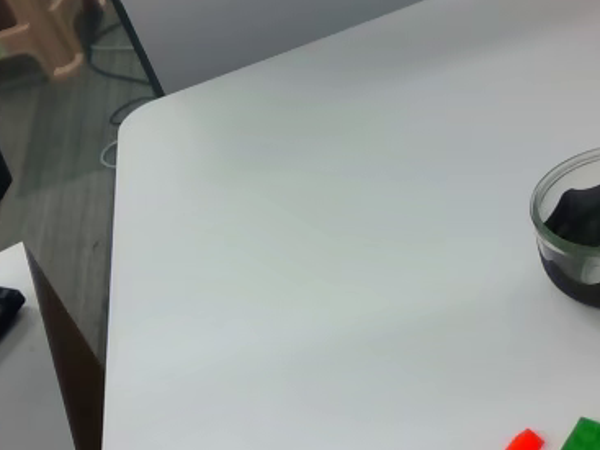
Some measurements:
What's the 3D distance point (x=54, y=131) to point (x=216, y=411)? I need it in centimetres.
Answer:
About 184.9 cm apart.
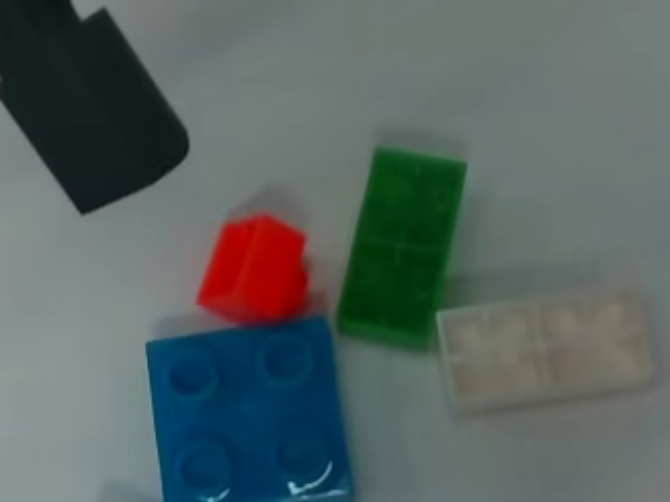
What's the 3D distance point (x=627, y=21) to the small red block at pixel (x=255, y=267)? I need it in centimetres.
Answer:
About 8.2 cm apart.
